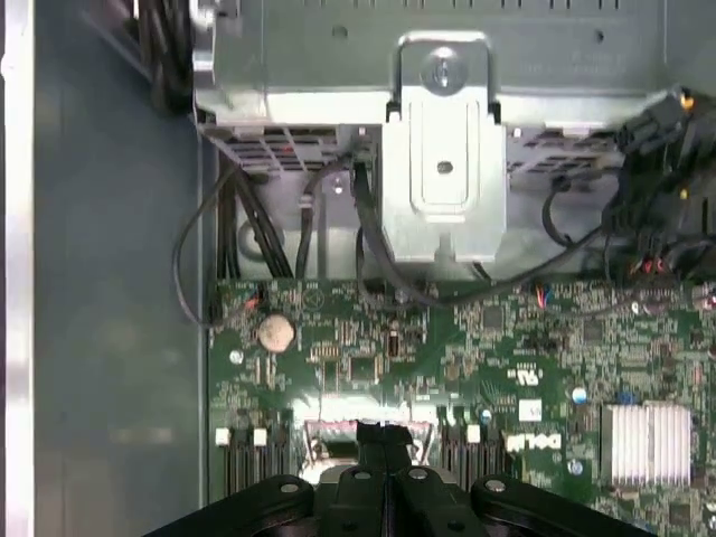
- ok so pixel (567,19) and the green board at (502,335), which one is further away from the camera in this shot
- That would be the green board at (502,335).
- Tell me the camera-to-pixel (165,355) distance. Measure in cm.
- Depth: 21 centimeters.
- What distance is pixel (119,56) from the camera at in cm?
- I'd estimate 17 centimeters.
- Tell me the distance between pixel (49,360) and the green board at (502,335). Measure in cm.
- It comes to 22 centimeters.
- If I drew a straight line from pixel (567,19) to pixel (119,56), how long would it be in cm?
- About 17 centimeters, straight-line.
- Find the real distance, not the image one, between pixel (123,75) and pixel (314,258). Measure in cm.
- It's about 14 centimeters.
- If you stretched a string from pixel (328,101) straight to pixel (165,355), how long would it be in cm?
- ~14 centimeters
